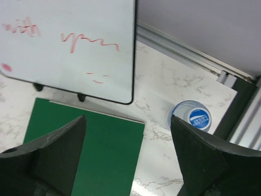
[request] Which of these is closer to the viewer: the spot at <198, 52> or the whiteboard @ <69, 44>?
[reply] The whiteboard @ <69, 44>.
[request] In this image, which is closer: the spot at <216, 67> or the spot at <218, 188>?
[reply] The spot at <218, 188>.
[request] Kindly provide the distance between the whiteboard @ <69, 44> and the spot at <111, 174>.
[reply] About 0.316 m.
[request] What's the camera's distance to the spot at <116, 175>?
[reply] About 0.393 m.
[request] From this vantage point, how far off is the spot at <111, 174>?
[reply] About 0.392 m.
